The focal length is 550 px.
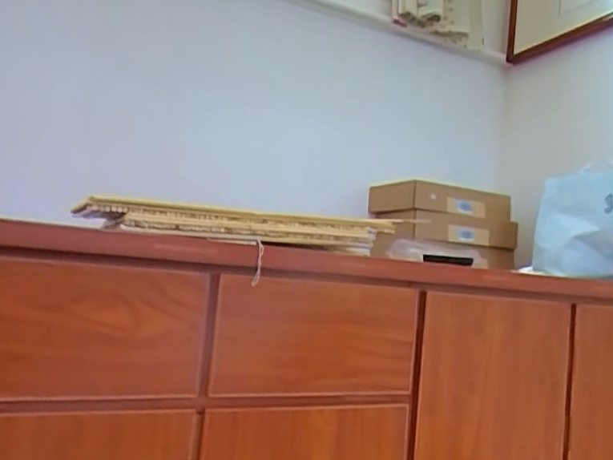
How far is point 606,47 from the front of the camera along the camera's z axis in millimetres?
1643

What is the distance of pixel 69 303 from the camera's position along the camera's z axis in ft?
2.45

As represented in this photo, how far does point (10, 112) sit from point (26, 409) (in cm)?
139.1

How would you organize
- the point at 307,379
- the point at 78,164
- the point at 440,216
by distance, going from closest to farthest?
the point at 307,379 < the point at 440,216 < the point at 78,164

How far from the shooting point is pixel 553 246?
1304 millimetres

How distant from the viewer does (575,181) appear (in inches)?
54.10

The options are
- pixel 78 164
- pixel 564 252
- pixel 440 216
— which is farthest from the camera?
pixel 78 164

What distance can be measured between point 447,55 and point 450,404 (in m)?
0.95

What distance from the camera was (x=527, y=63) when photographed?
174.6 centimetres

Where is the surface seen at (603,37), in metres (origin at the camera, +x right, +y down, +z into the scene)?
(0.873, -0.566, 1.601)

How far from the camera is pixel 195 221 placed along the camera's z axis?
82.0cm

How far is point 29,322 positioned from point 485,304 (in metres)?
0.78

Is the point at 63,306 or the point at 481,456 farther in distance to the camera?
the point at 481,456

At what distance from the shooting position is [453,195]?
1467mm

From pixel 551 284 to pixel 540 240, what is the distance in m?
0.24

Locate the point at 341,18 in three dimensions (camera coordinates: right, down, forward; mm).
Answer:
(85, -508, 1311)

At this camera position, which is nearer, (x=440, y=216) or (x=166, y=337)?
(x=166, y=337)

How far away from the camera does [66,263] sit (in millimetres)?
738

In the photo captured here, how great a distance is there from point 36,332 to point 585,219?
3.973 ft

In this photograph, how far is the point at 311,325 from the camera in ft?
3.01

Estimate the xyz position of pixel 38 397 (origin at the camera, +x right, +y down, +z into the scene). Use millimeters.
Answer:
(-358, 224, 729)

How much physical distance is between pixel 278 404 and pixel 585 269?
87.9 centimetres

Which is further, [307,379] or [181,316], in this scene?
[307,379]
